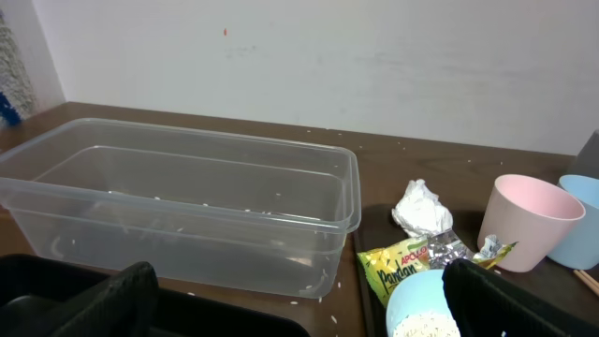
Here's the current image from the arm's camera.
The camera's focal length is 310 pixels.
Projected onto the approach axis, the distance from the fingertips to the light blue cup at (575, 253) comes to 17.5 cm.
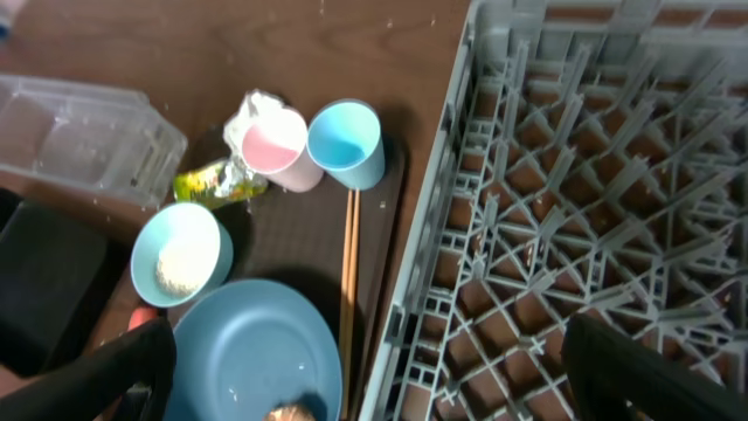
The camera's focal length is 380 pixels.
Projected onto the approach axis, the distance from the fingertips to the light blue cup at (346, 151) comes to 35.1 cm.
